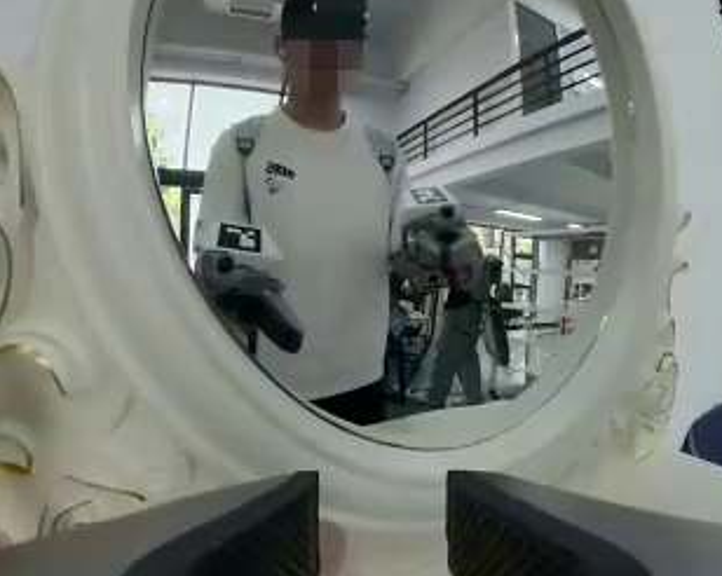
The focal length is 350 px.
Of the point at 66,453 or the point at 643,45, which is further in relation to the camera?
the point at 643,45

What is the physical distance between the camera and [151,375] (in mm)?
144

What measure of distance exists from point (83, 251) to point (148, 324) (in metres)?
0.04

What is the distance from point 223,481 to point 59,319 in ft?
0.35

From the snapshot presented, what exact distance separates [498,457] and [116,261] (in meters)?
0.27

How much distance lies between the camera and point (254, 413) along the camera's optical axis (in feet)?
0.53

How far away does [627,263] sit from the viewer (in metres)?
0.32

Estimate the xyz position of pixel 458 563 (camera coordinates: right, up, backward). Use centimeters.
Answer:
(2.7, -7.7, -8.1)

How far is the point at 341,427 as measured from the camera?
211 mm

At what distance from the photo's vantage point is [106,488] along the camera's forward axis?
0.14 meters

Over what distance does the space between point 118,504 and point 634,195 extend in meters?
0.50

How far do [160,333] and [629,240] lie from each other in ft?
1.37

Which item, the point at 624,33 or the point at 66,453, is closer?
the point at 66,453

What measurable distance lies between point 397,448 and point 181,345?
153mm

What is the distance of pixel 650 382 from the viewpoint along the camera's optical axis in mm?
328

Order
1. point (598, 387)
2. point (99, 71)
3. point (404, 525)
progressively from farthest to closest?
point (598, 387) → point (404, 525) → point (99, 71)

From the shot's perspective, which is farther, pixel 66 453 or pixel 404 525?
pixel 404 525

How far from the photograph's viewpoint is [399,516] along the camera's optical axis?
190mm

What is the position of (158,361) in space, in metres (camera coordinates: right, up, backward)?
(-0.091, -0.032, -0.145)

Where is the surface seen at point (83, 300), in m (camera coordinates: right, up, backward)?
(-0.120, -0.004, -0.132)

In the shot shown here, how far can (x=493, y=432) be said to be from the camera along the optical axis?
25.8 cm

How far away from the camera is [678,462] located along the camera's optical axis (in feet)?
1.16

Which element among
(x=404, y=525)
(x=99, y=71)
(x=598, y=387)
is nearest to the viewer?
(x=99, y=71)
